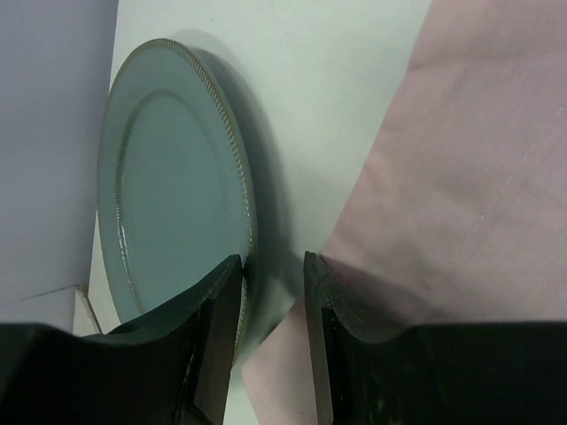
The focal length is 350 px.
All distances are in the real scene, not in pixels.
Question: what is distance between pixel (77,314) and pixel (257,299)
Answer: 16.3 inches

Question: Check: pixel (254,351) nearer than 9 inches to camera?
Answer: Yes

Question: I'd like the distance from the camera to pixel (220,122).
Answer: 6.3 inches

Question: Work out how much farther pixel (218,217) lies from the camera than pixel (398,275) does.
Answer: 2.7 inches

